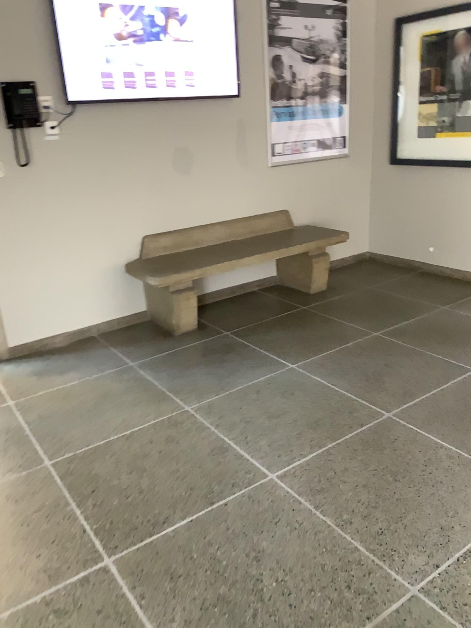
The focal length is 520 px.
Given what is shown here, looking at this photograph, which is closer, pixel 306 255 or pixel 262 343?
pixel 262 343

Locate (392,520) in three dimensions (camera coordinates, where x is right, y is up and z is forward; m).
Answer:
(0.55, -0.74, 1.82)

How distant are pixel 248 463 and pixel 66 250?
1981 millimetres

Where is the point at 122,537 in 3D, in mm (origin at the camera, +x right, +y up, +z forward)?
(-386, -795, 1812)

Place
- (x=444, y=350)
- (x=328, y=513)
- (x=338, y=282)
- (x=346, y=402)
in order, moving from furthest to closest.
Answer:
1. (x=338, y=282)
2. (x=444, y=350)
3. (x=346, y=402)
4. (x=328, y=513)

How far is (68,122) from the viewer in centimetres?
322

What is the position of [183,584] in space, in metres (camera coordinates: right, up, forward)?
(-0.16, -0.86, 1.62)

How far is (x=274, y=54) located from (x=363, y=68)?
96 cm

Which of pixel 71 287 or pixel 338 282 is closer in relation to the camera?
pixel 71 287

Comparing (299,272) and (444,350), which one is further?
(299,272)

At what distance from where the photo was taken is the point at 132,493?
2027mm

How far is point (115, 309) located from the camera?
374 centimetres

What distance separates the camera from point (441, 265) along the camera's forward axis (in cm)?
438

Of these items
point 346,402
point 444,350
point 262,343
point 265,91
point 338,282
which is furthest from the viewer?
point 338,282

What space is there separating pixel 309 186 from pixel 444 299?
1.46 m

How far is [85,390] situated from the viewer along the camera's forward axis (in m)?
2.86

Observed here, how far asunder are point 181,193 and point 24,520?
8.22ft

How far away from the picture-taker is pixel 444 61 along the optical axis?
3943 millimetres

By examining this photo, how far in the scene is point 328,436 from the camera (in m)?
2.31

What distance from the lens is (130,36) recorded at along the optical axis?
325 cm

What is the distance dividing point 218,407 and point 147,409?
14.1 inches

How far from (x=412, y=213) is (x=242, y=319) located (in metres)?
1.89

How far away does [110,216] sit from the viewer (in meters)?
3.54
